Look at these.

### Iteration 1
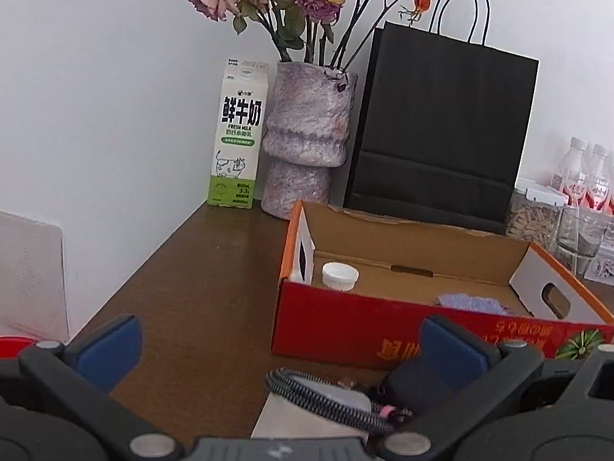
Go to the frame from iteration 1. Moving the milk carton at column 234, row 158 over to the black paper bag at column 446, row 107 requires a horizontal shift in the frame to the right.
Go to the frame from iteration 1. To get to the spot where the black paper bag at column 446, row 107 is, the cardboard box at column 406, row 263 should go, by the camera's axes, 8.1 centimeters right, 21.6 centimeters up and 5.7 centimeters forward.

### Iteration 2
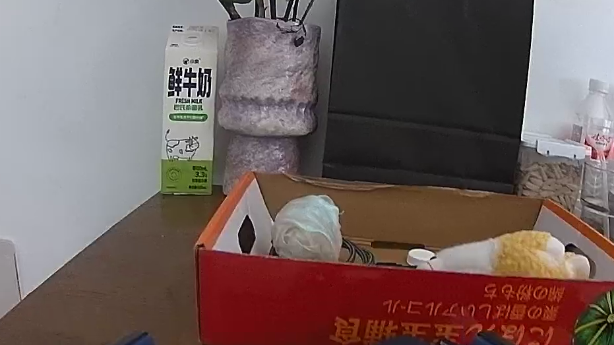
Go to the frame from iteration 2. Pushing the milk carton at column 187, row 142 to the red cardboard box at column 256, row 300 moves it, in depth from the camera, closer
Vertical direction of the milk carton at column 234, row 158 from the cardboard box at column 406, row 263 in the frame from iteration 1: up
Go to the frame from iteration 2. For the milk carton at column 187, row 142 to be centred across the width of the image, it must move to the right.
